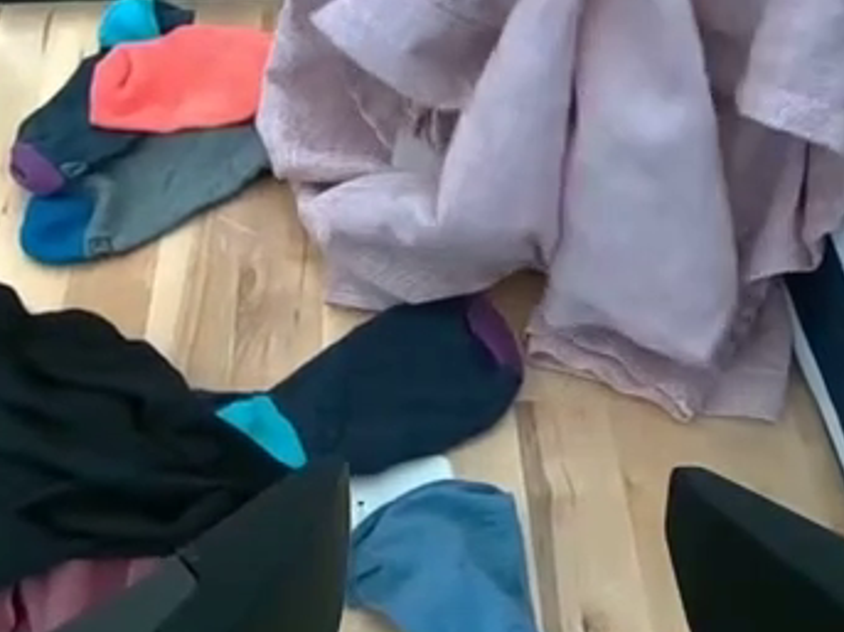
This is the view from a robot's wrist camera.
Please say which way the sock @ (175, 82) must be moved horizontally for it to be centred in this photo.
right
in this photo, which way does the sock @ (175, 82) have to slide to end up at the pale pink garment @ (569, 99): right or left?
right
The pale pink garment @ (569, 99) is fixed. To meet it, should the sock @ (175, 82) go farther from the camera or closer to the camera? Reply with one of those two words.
closer
